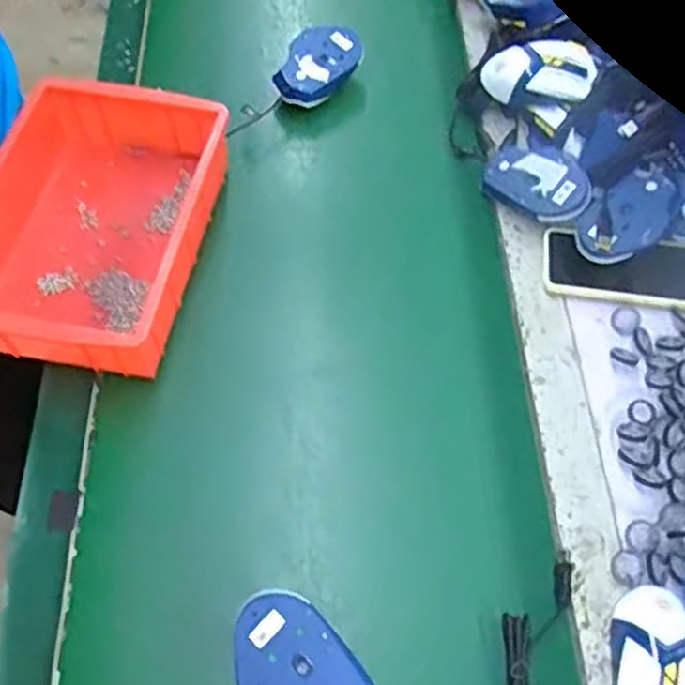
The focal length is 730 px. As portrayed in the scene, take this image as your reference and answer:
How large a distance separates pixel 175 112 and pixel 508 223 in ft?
1.221

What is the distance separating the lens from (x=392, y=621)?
22.59 inches

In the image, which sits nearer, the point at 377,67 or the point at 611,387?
the point at 611,387

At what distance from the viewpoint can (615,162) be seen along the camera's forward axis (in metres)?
0.743

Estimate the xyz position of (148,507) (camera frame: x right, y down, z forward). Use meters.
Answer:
(-0.168, 0.143, 0.634)

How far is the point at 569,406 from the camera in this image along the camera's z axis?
0.670 m

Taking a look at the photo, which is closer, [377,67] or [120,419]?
[120,419]

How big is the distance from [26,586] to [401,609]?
30.2 cm

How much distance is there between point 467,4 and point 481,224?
1.135 ft

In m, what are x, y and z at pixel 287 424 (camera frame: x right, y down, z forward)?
(-0.050, 0.075, 0.672)

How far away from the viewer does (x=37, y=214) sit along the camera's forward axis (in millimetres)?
764

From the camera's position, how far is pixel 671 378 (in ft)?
2.201

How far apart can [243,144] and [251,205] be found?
0.077 metres

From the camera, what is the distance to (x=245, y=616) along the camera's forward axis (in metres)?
0.539

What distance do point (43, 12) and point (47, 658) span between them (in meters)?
1.934

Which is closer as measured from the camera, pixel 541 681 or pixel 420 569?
pixel 541 681

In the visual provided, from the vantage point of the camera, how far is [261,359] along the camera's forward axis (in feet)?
2.311

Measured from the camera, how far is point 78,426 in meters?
0.657

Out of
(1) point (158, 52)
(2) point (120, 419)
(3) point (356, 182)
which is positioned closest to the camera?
(2) point (120, 419)

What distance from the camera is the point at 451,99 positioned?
0.852 metres

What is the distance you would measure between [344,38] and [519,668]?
2.212 ft

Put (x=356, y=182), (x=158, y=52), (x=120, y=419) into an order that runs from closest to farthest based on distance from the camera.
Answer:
1. (x=120, y=419)
2. (x=356, y=182)
3. (x=158, y=52)

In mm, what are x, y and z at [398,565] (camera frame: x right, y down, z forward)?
(46, 182, 598)
